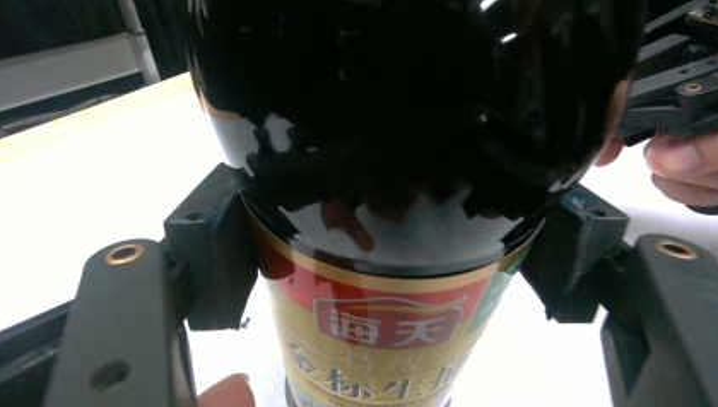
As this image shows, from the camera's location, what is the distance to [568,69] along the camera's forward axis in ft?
0.17

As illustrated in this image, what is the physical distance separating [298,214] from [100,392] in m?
0.04

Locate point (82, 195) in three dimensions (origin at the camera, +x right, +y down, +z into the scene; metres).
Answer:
(-0.214, -0.006, 0.287)

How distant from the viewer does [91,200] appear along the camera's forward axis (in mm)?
287

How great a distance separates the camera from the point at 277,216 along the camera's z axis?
0.235 feet

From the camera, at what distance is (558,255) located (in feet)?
0.29

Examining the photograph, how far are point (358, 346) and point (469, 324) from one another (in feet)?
0.09

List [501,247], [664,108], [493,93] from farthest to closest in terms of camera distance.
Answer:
[664,108] > [501,247] > [493,93]

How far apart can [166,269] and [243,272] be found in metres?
0.02

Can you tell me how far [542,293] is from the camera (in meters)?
0.09

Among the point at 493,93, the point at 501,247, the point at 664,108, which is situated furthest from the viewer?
the point at 664,108

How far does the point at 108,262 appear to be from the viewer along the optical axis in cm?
7.1

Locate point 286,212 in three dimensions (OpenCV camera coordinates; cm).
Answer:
(-1.4, 0.2, 6.9)

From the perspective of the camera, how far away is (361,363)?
3.55 inches

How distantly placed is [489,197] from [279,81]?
0.04 meters

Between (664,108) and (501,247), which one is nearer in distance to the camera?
(501,247)

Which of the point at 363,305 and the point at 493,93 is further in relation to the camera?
the point at 363,305

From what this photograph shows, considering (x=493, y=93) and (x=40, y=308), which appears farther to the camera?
(x=40, y=308)

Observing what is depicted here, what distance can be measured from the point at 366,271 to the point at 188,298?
40 mm

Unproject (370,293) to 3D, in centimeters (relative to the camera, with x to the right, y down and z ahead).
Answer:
(0.2, 1.8, 7.5)

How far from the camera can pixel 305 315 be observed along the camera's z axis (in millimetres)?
86

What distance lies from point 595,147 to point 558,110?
0.045 feet

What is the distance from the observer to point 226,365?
0.727 ft
